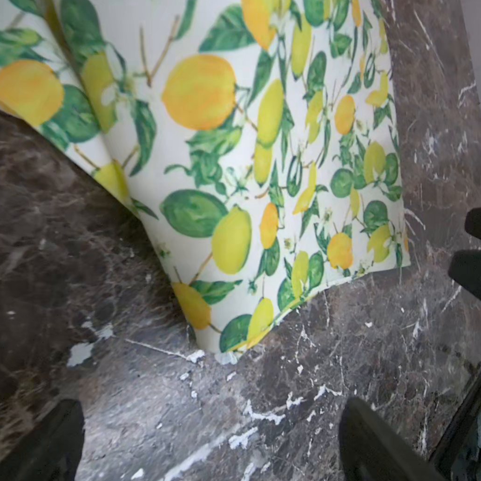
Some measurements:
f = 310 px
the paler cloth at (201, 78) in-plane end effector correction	Left: 0 inches, then up: 3 inches.
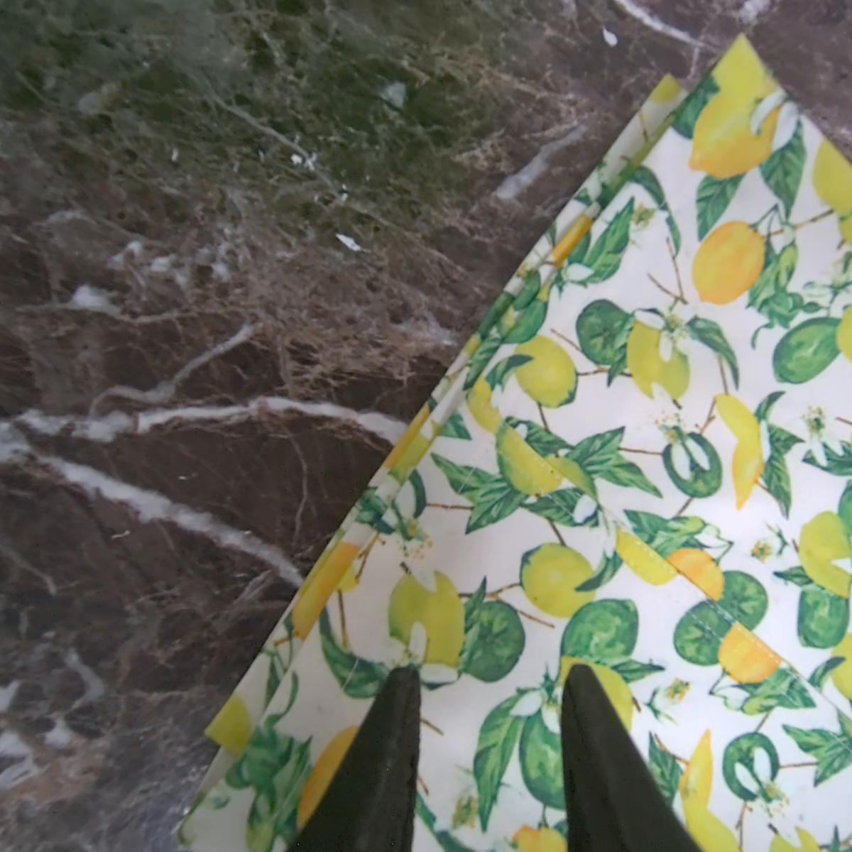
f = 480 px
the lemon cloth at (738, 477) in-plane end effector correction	Right: 3 inches, then up: 0 inches.
